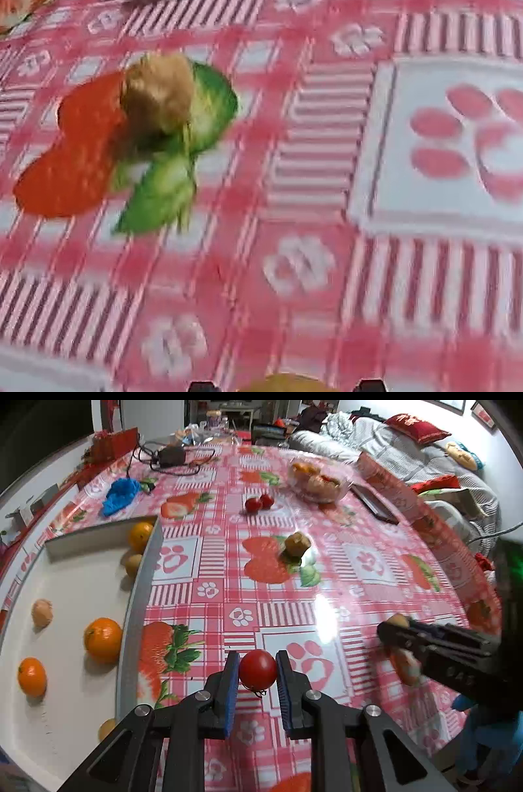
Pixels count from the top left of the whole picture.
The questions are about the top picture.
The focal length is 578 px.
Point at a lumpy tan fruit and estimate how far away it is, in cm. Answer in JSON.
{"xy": [157, 91], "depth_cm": 17.7}
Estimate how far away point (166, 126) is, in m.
0.19
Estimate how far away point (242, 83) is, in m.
0.20
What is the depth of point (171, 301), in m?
0.16
